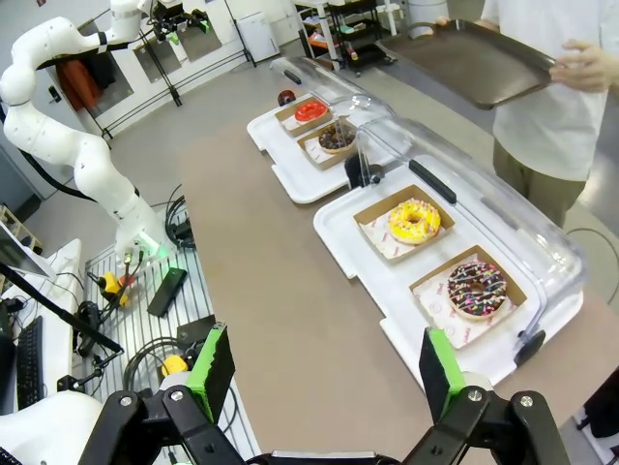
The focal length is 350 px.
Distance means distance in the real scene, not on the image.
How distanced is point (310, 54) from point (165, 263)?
3.241 meters

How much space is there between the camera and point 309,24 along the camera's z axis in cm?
316.0

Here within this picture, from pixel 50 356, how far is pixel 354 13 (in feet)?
11.014

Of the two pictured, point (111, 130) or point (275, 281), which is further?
point (111, 130)

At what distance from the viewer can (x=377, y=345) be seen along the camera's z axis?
522mm

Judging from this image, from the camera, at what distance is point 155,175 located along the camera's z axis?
2813mm

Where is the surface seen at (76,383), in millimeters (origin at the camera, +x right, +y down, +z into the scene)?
(-634, 381, 731)

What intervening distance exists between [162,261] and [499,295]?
35.76 inches

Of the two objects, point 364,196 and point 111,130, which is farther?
point 111,130

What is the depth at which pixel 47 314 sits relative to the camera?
918 mm

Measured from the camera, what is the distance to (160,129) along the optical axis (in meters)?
3.451

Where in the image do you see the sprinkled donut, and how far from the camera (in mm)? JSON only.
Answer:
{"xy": [476, 289], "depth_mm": 488}

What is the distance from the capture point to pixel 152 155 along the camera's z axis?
3.098 m

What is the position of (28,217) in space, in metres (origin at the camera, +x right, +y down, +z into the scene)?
(-3.717, -0.294, 3.480)

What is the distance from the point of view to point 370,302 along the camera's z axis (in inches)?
22.58

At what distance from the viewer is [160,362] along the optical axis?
2.534 feet

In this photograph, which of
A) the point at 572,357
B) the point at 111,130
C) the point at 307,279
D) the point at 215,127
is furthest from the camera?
the point at 111,130

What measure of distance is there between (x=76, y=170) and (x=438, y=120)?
7.262 ft
